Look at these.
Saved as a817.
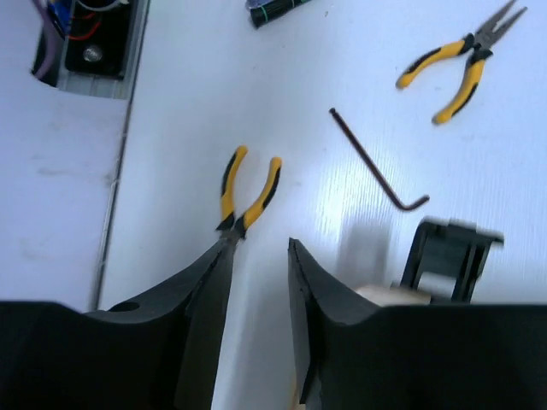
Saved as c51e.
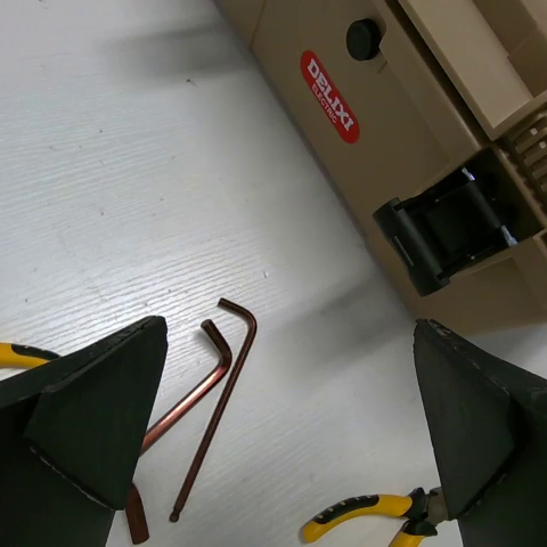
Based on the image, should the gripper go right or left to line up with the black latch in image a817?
right
